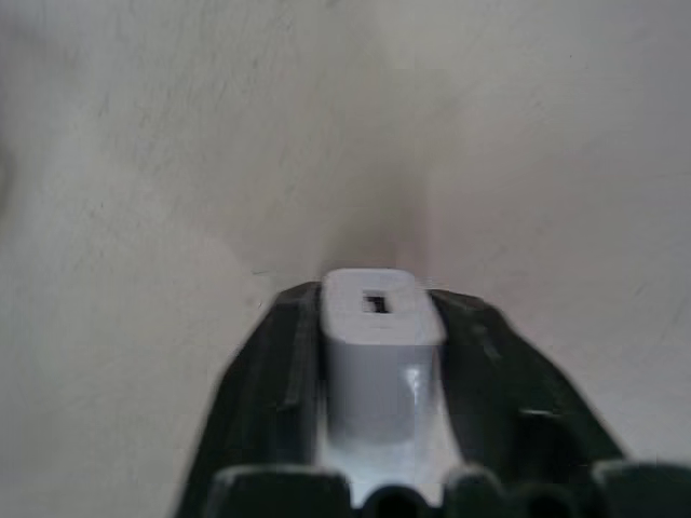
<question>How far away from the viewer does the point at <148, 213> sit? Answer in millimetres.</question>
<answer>The depth is 104 millimetres.</answer>
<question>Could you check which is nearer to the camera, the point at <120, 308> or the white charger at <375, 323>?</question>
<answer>The white charger at <375, 323> is nearer the lens.</answer>
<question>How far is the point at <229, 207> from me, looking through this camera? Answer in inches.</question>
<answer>That's 4.1 inches.</answer>
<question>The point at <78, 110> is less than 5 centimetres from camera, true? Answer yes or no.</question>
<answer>No.</answer>
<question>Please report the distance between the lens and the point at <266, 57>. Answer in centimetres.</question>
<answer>That's 9.2 centimetres.</answer>
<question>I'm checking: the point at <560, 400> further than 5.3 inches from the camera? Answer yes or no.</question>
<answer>No.</answer>
